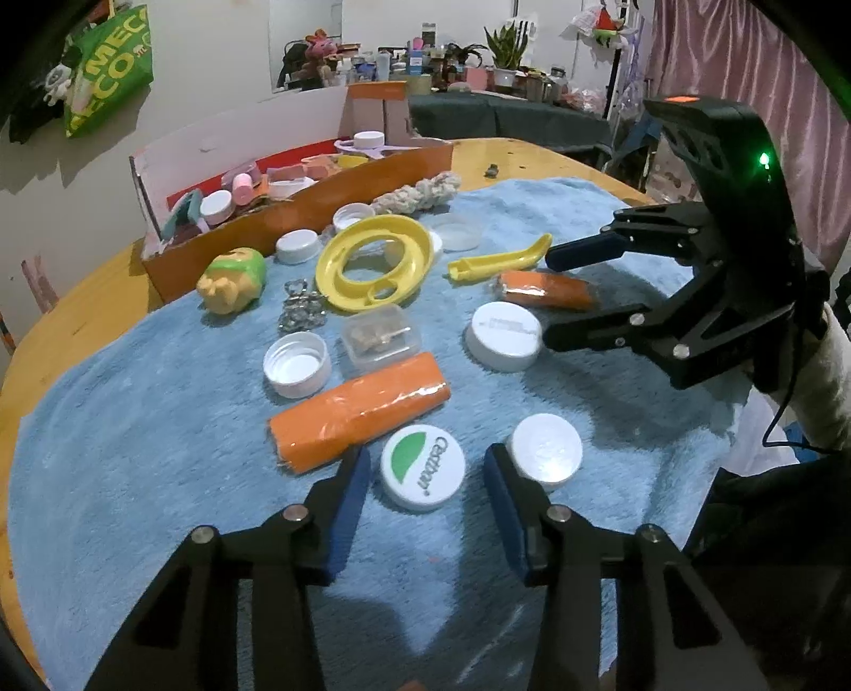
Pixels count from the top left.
Q1. What's the real length of the orange packet at (373, 404), longest dimension? Roughly is fine. Spell it out.
A1. seven centimetres

Q2. What's the 3D distance the blue towel at (149, 442) to the orange packet at (373, 404)? Roughly is fine. Spell it out.
A2. thirteen centimetres

